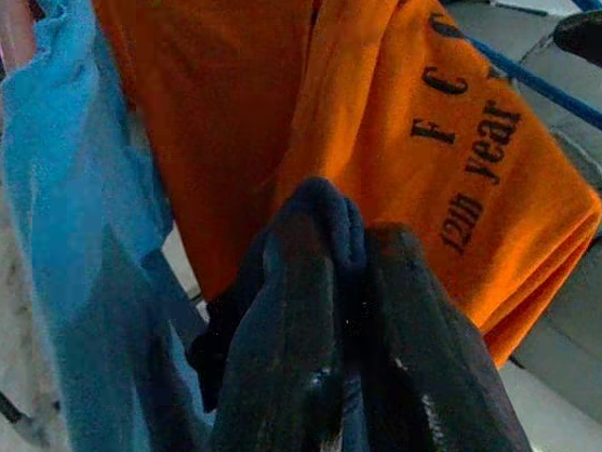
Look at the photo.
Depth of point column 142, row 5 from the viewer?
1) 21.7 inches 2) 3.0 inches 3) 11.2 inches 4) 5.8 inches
3
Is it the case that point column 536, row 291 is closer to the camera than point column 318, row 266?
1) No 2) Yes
1
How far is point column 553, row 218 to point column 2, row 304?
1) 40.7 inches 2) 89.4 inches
1
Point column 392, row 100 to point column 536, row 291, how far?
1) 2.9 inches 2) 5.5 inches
2
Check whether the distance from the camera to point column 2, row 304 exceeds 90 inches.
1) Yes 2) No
2
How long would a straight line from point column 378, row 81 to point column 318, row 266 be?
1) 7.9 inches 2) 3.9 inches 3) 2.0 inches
1
